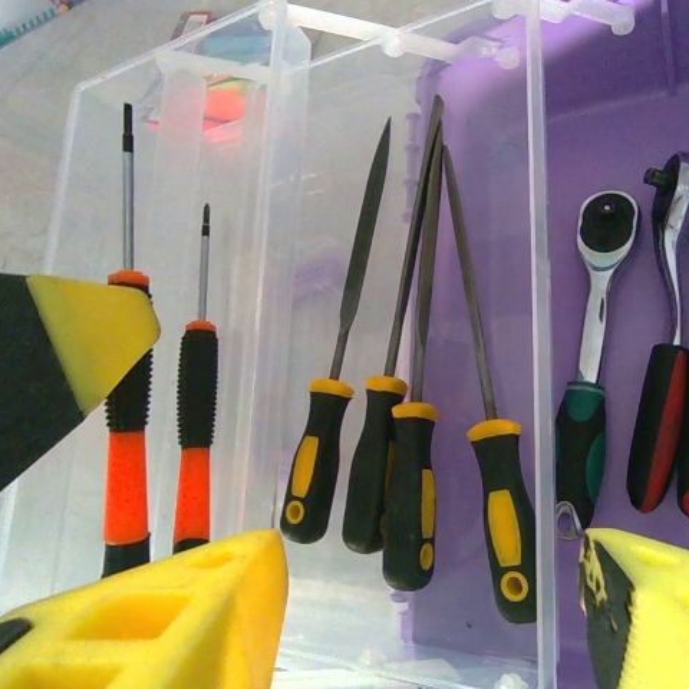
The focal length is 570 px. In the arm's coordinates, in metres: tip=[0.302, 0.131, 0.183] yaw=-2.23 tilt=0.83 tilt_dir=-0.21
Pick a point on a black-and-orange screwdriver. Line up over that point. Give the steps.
Black-and-orange screwdriver: at (197, 372)
Going straight down, the gripper lands at: (544, 534)
Gap right in the picture ≈ -0.119 m
Gap up in the picture ≈ 0.054 m
Picture right, in the arm's axes = (cos(yaw), sin(yaw)) = (cos(-2.23), sin(-2.23)) = (-0.612, -0.790)
Picture up, in the arm's axes = (-sin(yaw), cos(yaw)) = (0.790, -0.612)
Move = gap right · picture right + gap up · picture up = -0.119 · (-0.612, -0.790) + 0.054 · (0.790, -0.612) = (0.115, 0.061) m
Goal = tip + move = (0.302, 0.131) + (0.115, 0.061) = (0.417, 0.192) m
Distance to move = √(0.115² + 0.061²) = 0.130 m
Lined up already (within 0.02 m)? 0.130 ≥ 0.02, so no
